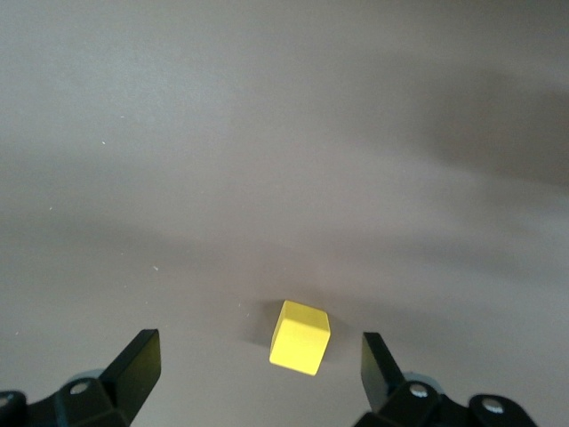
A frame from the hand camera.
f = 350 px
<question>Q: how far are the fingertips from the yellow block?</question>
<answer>roughly 182 mm</answer>
